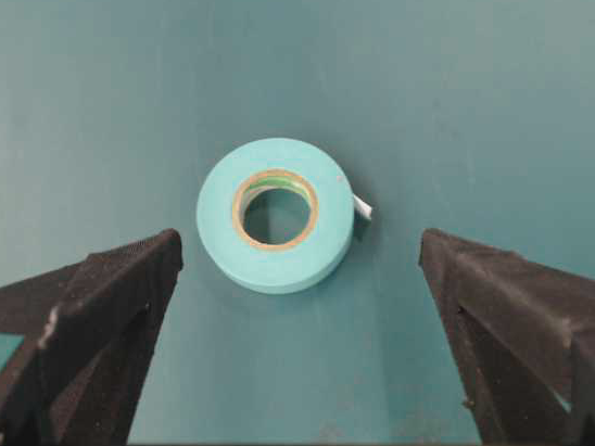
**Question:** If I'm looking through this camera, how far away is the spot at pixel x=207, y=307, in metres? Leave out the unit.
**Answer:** 0.238

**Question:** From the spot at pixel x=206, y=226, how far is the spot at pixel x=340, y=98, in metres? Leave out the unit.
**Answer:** 0.071

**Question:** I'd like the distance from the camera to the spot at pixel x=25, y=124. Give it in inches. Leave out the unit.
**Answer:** 10.6

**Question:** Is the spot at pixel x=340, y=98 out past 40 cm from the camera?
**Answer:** No.

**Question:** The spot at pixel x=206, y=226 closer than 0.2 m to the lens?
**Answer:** No.

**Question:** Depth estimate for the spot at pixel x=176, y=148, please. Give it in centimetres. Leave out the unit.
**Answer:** 26.0

